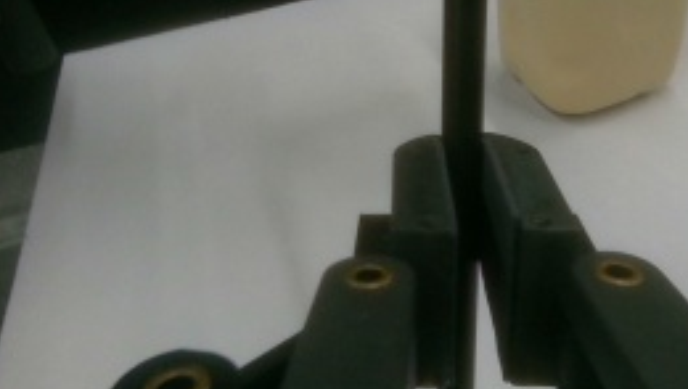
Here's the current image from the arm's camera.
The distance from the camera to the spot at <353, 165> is twelve inches.
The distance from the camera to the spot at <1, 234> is fifty-one inches.
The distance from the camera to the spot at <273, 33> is seventeen inches.
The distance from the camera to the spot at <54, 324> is eleven inches.
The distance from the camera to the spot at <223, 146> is thirteen inches.
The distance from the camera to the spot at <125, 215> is twelve inches.
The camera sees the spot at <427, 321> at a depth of three inches.
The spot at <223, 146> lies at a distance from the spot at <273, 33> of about five inches.
